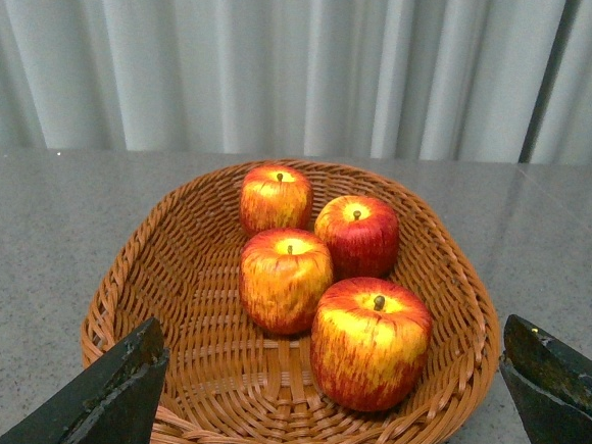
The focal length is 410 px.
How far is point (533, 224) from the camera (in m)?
0.47
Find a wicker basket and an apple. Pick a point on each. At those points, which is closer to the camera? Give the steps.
Wicker basket: at (243, 409), depth ≈ 23.6 cm
Apple: at (373, 327), depth ≈ 20.3 cm
Comparison: 20.3 < 23.6
Answer: apple
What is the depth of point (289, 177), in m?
0.37
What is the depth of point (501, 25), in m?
0.58
